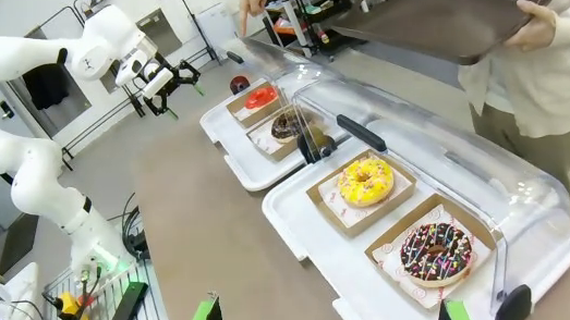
1. narrower than 0.06 metres, the yellow donut near (366, 182)?
a: Yes
b: No
b: No
2. Checking: how far is the sprinkled chocolate donut near (436, 253) from my camera right now?
a: 0.49 metres
b: 0.34 metres
a: 0.49 metres
3. Could you estimate how far the yellow donut near (366, 182) is from the camera?
a: 0.63 metres
b: 0.35 metres
c: 1.16 metres
a: 0.63 metres
